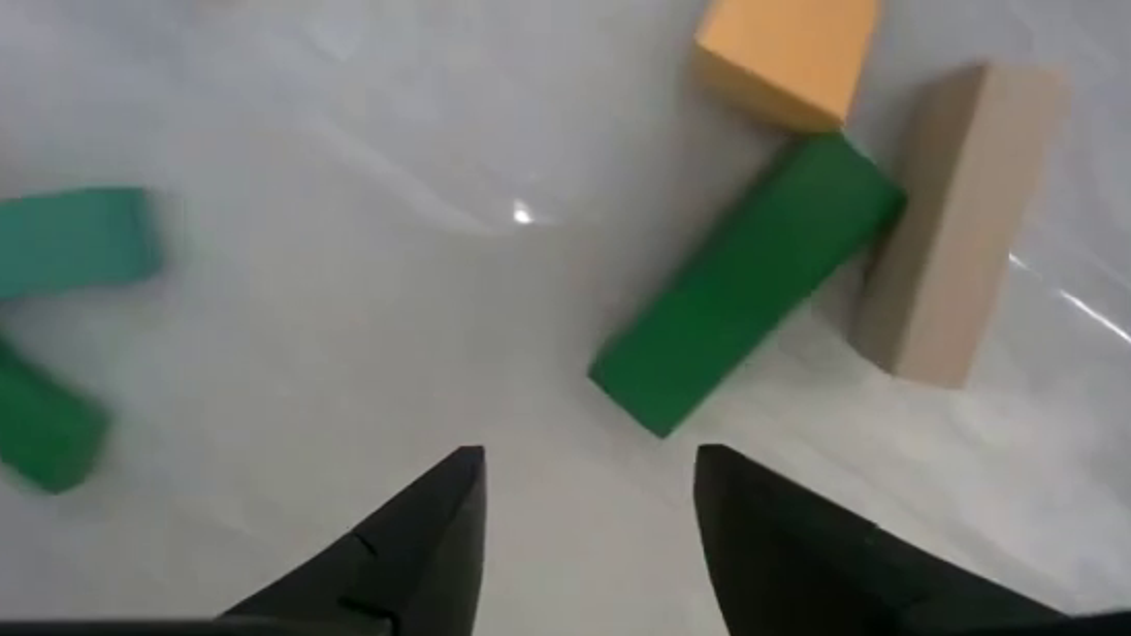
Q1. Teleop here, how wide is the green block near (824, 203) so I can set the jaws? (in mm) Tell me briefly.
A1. Maybe 24mm.

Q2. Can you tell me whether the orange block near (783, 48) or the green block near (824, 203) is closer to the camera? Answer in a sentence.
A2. The orange block is closer.

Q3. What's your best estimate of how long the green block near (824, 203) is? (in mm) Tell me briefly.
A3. 74mm end to end.

